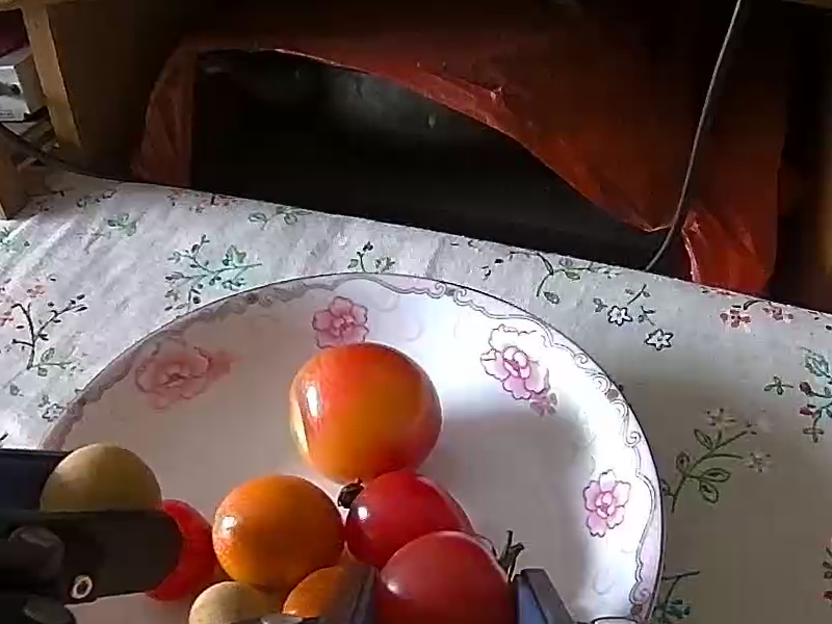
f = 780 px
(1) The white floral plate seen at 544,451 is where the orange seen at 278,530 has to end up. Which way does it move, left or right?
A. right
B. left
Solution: A.
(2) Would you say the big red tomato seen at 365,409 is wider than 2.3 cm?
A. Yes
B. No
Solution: A.
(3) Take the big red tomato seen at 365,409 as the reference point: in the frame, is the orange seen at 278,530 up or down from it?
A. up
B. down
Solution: B.
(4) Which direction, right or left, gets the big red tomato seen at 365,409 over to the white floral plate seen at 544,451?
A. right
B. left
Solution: A.
